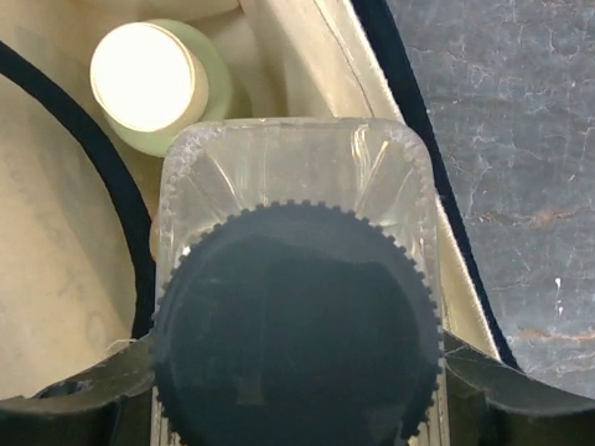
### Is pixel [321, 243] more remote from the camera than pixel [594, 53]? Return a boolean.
false

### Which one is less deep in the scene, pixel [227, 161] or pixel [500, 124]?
Of pixel [227, 161] and pixel [500, 124], the camera is closer to pixel [227, 161].

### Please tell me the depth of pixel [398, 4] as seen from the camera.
Relative to the camera, pixel [398, 4] sits at a depth of 0.367 metres.

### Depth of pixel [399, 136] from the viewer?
Relative to the camera, pixel [399, 136] sits at a depth of 0.090 metres.

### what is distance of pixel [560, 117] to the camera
From the viewpoint of this photo, pixel [560, 117] is 0.377 metres away.

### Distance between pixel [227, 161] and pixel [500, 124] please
Pixel [500, 124] lies at a distance from pixel [227, 161] of about 0.342 metres.

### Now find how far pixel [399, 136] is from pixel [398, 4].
Straight-line distance, pixel [398, 4] to pixel [399, 136]: 0.319 metres.

